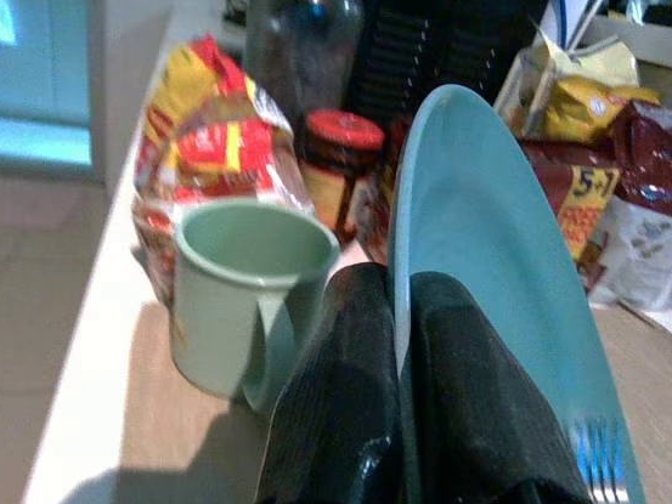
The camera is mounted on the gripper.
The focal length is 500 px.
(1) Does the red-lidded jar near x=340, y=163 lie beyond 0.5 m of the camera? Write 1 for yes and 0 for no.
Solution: 0
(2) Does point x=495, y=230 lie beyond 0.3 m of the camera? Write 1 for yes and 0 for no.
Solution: 0
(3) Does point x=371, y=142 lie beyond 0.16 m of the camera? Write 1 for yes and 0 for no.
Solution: 1
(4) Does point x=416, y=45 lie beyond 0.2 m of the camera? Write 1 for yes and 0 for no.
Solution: 1
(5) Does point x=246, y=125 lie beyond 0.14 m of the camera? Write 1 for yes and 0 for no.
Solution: 1
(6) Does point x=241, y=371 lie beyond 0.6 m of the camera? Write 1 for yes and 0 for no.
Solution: 0
